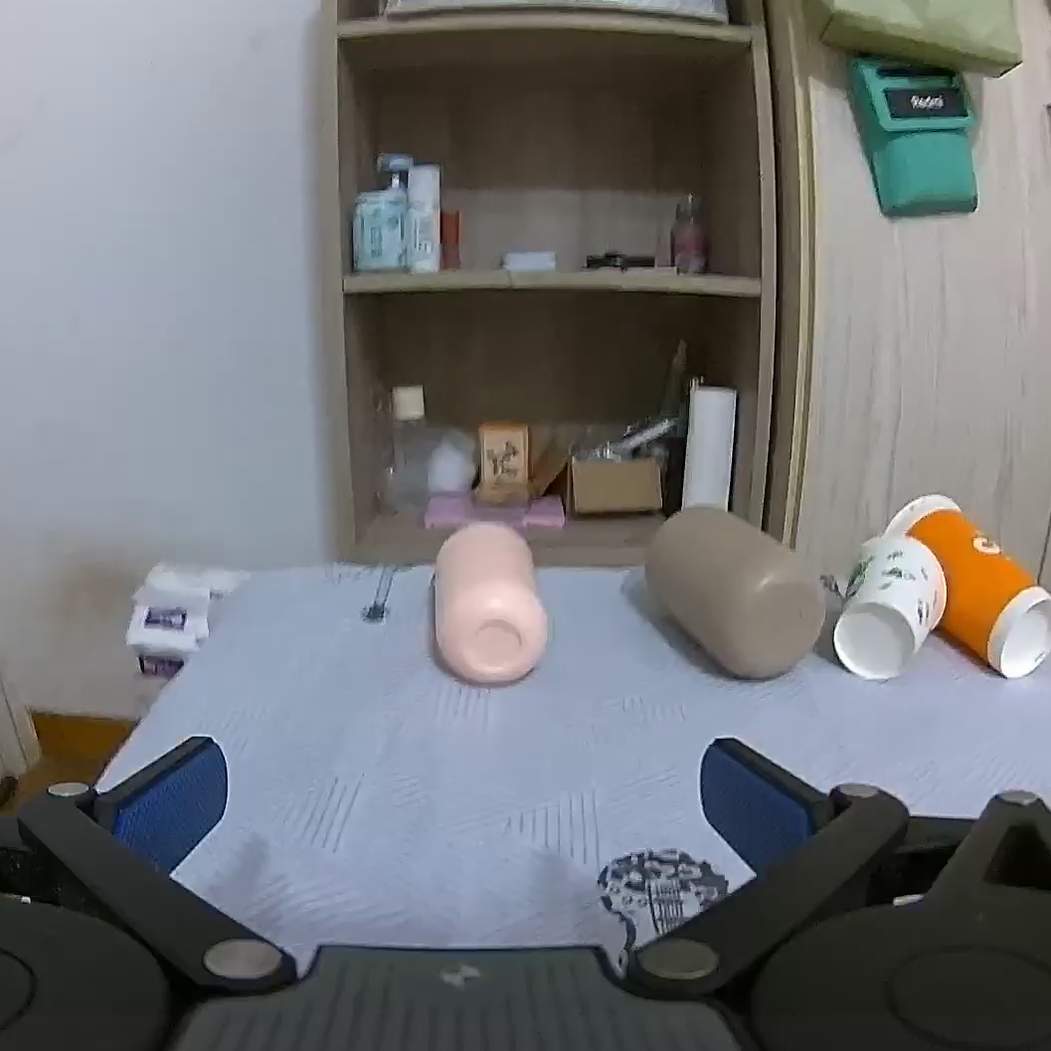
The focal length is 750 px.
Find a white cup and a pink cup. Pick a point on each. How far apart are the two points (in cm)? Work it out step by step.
White cup: at (896, 597), depth ≈ 37.4 cm
Pink cup: at (487, 606), depth ≈ 38.1 cm
Difference across the image ≈ 23.7 cm
Depth difference = 38.1 - 37.4 = 0.7 cm
Straight-line distance = √(difference across the image² + depth difference²) = √(23.7² + 0.7²) = 23.7 cm
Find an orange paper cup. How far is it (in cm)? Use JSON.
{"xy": [1001, 614], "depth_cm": 36.8}
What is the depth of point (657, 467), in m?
0.929
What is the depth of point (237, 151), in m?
1.011
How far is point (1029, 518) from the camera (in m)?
0.717
